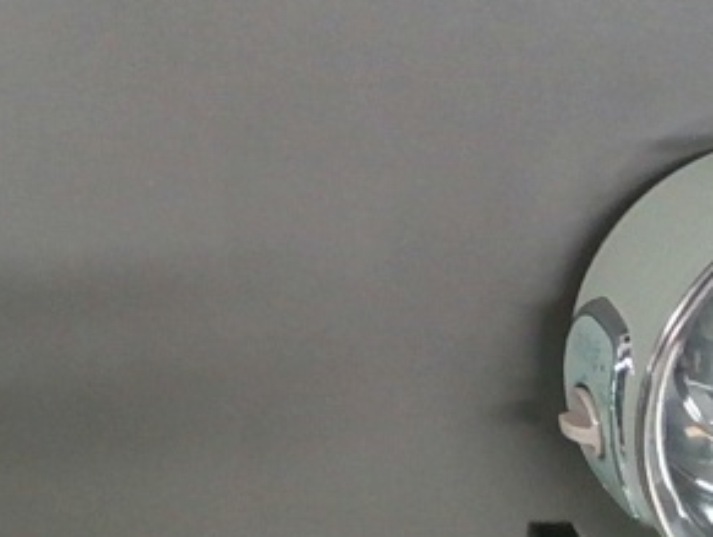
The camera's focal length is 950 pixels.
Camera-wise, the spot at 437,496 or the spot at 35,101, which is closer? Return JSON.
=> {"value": "spot at 35,101"}
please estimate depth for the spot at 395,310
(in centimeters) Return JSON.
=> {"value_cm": 59.7}
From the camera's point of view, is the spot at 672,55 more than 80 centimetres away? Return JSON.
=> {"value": false}
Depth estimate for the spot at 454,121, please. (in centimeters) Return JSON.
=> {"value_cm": 56.8}
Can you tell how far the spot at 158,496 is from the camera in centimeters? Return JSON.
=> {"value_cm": 62.0}
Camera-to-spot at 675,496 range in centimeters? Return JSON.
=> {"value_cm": 50.7}
